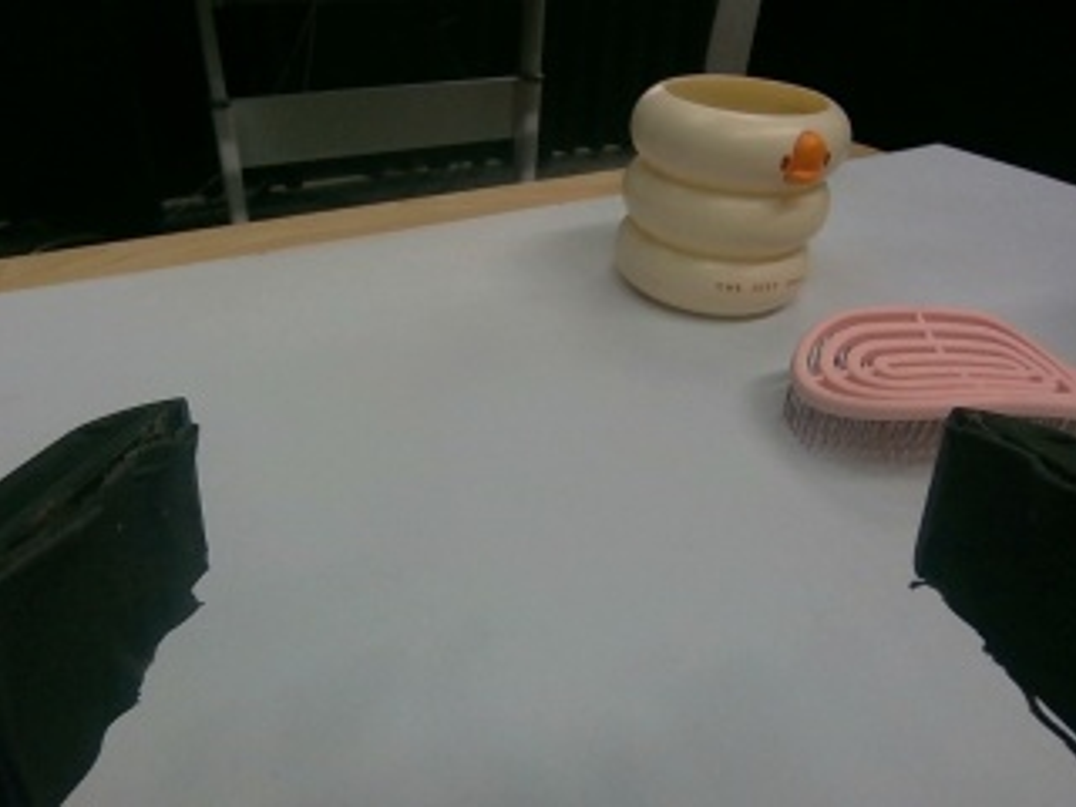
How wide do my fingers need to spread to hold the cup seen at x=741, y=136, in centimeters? 9.6 centimeters, roughly.
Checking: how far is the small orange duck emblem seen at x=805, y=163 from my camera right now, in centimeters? Estimated at 32.0 centimeters.
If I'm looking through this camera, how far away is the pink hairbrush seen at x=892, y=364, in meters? Its depth is about 0.283 meters.
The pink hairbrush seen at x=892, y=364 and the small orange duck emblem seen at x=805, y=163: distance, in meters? Close to 0.099 meters.
